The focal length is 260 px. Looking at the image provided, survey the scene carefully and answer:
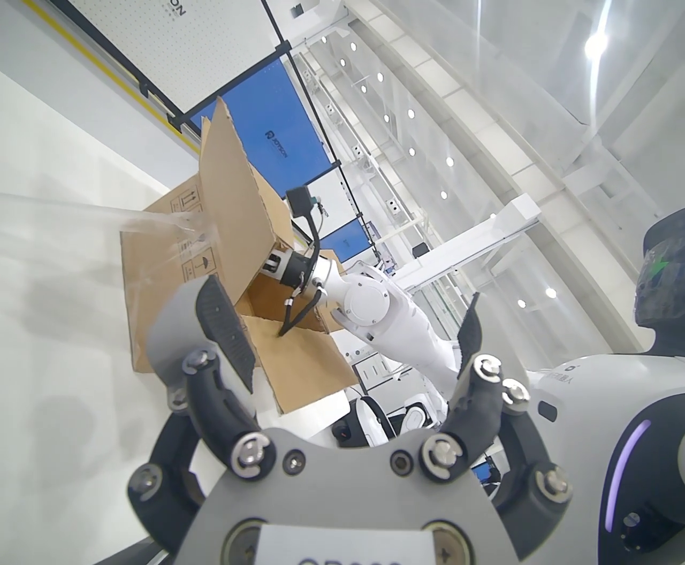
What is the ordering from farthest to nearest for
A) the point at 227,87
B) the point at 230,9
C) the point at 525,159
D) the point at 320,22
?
the point at 320,22, the point at 525,159, the point at 227,87, the point at 230,9

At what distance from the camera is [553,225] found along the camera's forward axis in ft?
13.72

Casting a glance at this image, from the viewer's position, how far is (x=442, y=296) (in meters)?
7.17

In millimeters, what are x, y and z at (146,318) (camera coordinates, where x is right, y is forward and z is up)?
(-263, 325, -47)

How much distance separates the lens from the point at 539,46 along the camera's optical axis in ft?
11.43

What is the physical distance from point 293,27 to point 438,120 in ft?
13.59

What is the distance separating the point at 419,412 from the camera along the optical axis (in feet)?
6.63

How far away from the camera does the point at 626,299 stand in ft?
12.02

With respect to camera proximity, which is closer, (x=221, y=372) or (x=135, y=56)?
(x=221, y=372)

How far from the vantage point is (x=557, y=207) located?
421.3 cm

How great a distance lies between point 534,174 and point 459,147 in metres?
1.68

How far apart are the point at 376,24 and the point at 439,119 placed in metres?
2.83

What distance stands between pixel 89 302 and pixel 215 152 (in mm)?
245

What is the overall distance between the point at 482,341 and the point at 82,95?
2.22 meters

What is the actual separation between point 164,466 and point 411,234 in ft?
24.14

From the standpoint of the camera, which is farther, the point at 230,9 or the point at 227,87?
the point at 227,87

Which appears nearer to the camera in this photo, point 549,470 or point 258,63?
point 549,470

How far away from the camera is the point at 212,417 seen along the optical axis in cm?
6.8

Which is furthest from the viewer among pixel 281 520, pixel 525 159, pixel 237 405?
pixel 525 159

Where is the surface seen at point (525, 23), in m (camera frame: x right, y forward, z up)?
(2.720, 3.459, 3.972)

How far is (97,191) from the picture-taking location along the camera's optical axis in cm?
38.2

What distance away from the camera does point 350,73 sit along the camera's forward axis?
702.6 centimetres

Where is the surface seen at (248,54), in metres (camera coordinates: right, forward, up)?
(-0.803, 1.968, 1.855)
